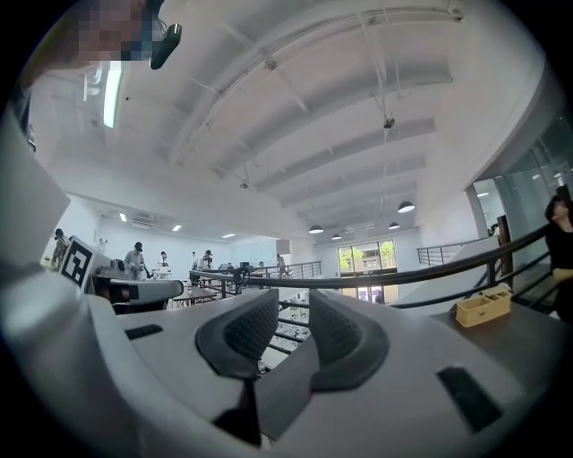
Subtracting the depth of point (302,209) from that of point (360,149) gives -3.38 m.
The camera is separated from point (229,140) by 2.50 m.
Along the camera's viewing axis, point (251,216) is 4.36 m out.
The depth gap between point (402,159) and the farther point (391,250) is 1.83 m.
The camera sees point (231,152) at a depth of 2.84 m.
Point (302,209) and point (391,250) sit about 4.44 m from each other.
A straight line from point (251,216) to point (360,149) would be 3.75 m long.
